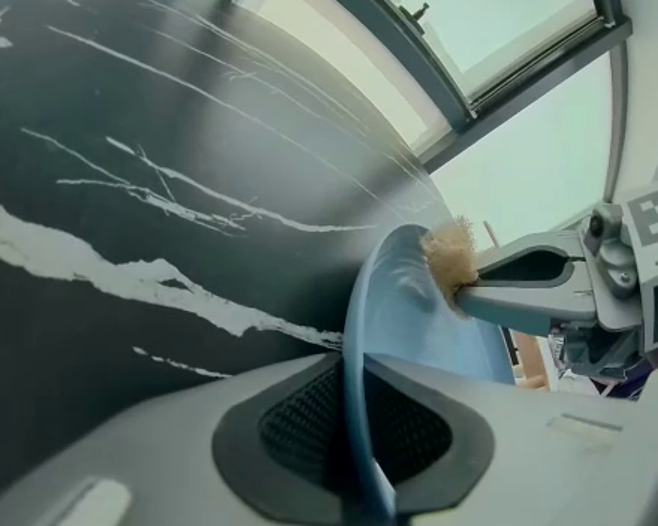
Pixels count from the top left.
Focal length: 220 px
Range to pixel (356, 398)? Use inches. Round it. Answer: about 4 in
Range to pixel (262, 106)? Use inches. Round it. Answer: about 7 in
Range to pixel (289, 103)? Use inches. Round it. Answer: about 8 in
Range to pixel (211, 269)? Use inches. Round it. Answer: about 4 in
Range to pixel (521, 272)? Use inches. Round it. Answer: about 6 in
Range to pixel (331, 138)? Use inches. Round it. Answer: about 9 in
